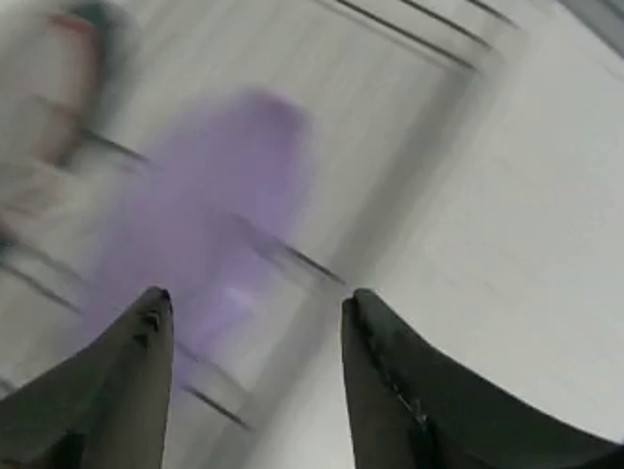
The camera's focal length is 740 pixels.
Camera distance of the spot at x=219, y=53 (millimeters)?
about 552 millimeters
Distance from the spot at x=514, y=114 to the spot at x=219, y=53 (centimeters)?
about 22.6 centimeters
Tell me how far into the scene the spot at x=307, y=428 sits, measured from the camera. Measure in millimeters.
about 471 millimeters
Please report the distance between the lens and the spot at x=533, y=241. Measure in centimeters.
about 51.9 centimeters
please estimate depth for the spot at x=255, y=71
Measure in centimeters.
about 54.9 centimeters
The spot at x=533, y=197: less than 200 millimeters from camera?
no
